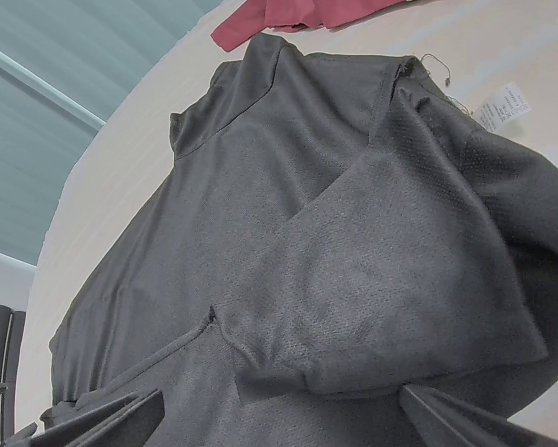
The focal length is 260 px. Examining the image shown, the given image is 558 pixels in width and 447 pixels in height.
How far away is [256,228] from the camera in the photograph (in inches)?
6.73

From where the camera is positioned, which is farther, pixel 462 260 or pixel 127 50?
pixel 127 50

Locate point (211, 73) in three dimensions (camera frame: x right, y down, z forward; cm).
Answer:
(-11.3, -26.0, 41.5)

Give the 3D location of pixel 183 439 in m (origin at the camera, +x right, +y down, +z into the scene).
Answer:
(-0.060, 0.132, 0.121)

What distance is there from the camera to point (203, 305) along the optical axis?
0.165 metres

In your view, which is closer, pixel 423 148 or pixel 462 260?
pixel 462 260

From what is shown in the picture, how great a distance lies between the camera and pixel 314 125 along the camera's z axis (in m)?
0.187

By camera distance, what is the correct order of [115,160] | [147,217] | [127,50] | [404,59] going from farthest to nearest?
1. [127,50]
2. [115,160]
3. [147,217]
4. [404,59]

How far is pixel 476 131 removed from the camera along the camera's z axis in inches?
3.62

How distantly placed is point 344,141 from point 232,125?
0.133m

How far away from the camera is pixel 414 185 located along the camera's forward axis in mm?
112

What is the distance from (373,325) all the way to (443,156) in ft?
0.259

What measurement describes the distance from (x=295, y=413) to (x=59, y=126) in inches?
73.64

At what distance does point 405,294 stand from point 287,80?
0.679ft

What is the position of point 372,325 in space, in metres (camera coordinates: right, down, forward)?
(0.038, 0.040, 0.095)

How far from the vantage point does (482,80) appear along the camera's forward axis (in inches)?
5.35

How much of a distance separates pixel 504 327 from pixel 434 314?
27mm

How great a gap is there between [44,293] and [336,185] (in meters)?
0.819

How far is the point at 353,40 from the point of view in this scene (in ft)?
0.754

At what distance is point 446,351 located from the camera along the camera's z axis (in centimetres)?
7.6

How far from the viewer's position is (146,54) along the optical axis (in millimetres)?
1189

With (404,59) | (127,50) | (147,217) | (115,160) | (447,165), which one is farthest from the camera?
(127,50)

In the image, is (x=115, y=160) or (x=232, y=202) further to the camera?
(x=115, y=160)
